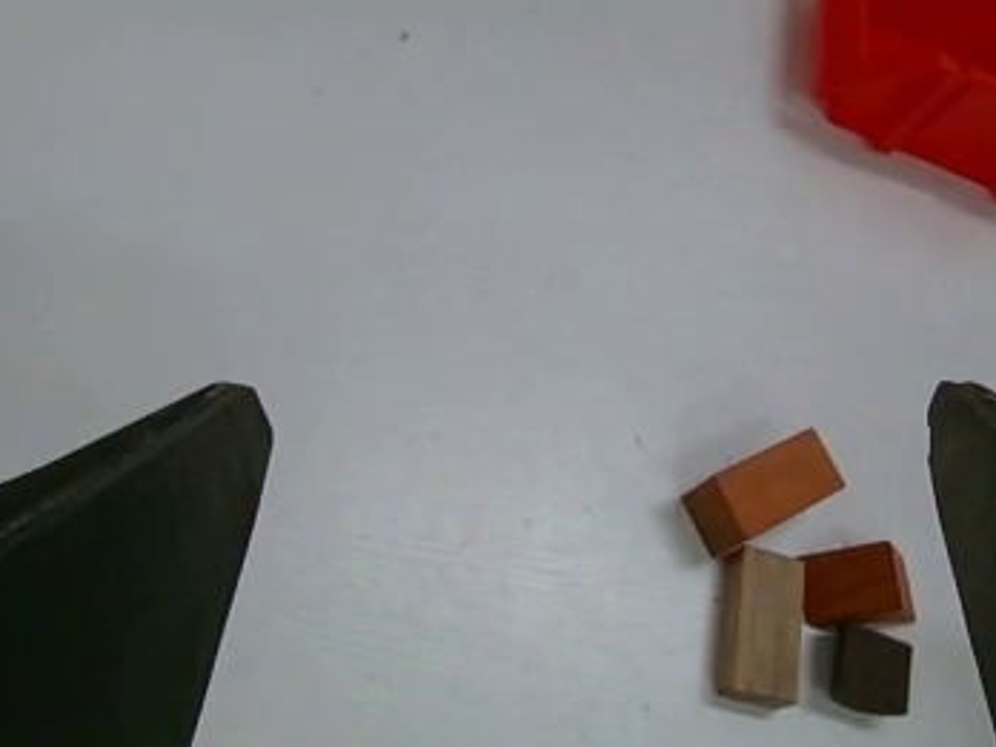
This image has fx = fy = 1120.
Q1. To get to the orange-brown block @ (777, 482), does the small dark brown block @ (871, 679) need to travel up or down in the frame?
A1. up

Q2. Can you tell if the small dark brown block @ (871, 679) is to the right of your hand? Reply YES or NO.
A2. YES

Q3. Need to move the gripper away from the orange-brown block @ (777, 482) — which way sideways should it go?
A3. left

